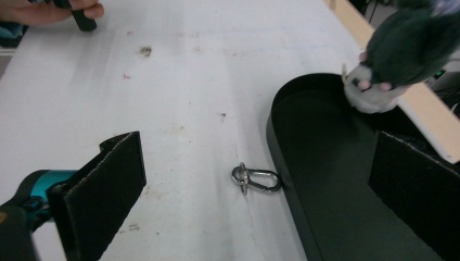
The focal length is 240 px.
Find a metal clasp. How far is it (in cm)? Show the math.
Location: (242, 173)
Edge pixels: (232, 175), (278, 189)
Span in pixels = √((278 − 232)² + (189 − 175)²) = 48 px
True span ≈ 4.6 cm
Distance from the camera = focal length × true span / span in pixels = 240 × 4.6 / 48 = 23.0 cm
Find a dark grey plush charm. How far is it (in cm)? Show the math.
Location: (414, 41)
Edge pixels: (376, 31), (433, 73)
Span in pixels = √((433 − 376)² + (73 − 31)²) = 71 px
True span ≈ 5.8 cm
Distance from the camera = focal length × true span / span in pixels = 240 × 5.8 / 71 = 19.6 cm
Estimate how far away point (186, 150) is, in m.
0.246
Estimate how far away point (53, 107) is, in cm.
26.6
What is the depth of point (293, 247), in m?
0.199
